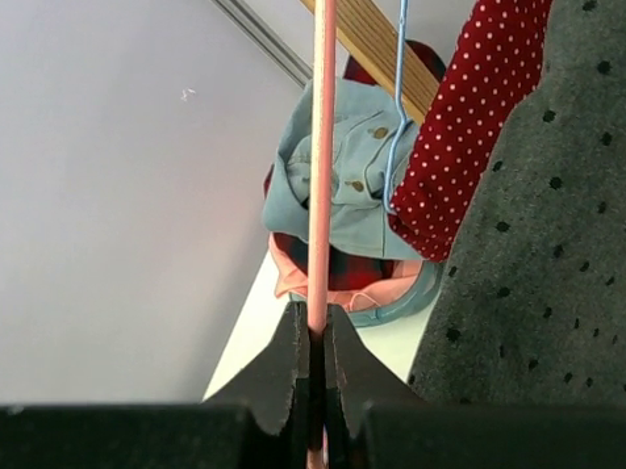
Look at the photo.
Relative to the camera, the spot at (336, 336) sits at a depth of 11.3 cm.
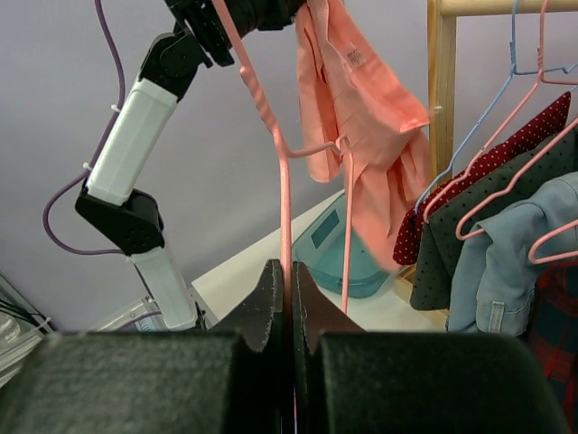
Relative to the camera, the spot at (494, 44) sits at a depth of 71.1 cm.
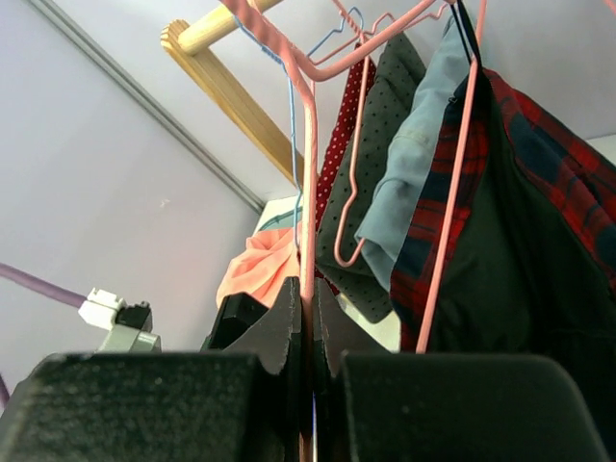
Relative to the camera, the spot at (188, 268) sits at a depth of 104.0 cm.
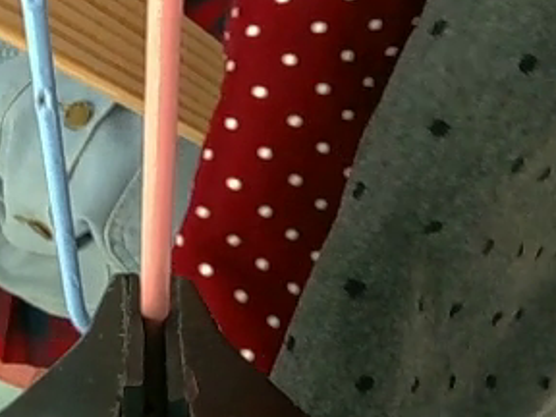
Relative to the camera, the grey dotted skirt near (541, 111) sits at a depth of 17.2 cm.
